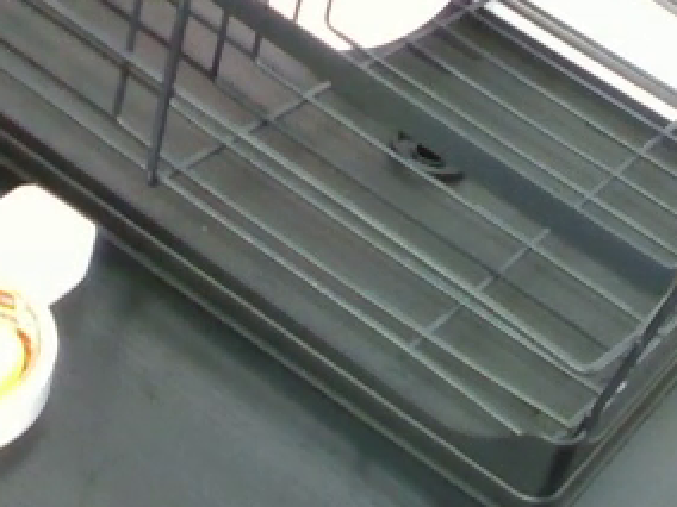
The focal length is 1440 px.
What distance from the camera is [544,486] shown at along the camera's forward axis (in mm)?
546

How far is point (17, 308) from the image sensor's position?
1.761 ft

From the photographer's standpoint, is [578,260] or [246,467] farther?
[578,260]

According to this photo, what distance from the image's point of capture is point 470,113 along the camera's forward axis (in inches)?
29.73

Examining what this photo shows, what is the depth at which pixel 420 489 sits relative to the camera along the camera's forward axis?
547mm

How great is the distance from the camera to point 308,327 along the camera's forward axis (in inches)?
22.56

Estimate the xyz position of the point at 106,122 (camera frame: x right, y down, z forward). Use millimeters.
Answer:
(-101, -56, 647)

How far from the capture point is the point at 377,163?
69.5 cm

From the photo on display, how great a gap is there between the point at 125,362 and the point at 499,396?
0.15 meters

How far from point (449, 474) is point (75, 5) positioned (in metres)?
0.31

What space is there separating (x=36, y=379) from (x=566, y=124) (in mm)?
362

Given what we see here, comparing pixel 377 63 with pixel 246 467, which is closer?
pixel 246 467

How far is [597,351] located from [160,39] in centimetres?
25.6

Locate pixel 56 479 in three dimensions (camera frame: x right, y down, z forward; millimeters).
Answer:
(-98, 79, 503)

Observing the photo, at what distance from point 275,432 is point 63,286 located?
0.10 m

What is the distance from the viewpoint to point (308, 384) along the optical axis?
57.3 cm

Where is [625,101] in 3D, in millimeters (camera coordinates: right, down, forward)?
(159, -84, 808)

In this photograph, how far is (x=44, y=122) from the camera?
2.075 ft

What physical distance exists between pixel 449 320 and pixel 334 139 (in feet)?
0.41

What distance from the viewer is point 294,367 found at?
577 mm

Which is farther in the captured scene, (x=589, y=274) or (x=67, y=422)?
(x=589, y=274)
